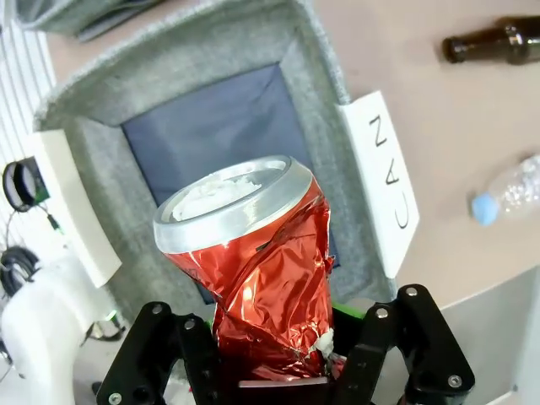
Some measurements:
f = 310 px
Judging from the image, how far is point column 510, row 111 from the card at column 384, row 180 (millimetres)? Tell me briefly.
Answer: Around 215 millimetres, point to point.
Let me know the depth of the card at column 384, row 180. In millimetres, please. Tell me briefly.
Answer: 207 millimetres.
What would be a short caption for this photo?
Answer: Gripper holding a crushed can over a bin
Could you estimate how far the red can at column 254, row 262 is from the camera (millimetres)? Tell me briefly.
Answer: Close to 93 millimetres.
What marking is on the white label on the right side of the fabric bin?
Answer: The label has the word "CAN" written on it in dark letters.
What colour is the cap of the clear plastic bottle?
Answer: The bottle's cap is light blue.
